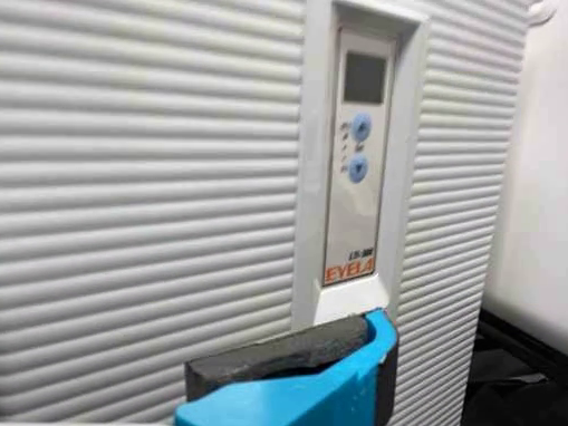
- How long is the control panel seen at <358, 166> physically in cm?
- 11.3 centimeters, roughly.
- Which one is farther, camera-wise: the control panel seen at <358, 166> or the door seen at <150, 211>?
- The control panel is the more distant one.
- Estimate the true distance between the control panel seen at <358, 166> and the pale lip seen at <352, 299>. (Unit: cm)
- roughly 6.7 centimeters
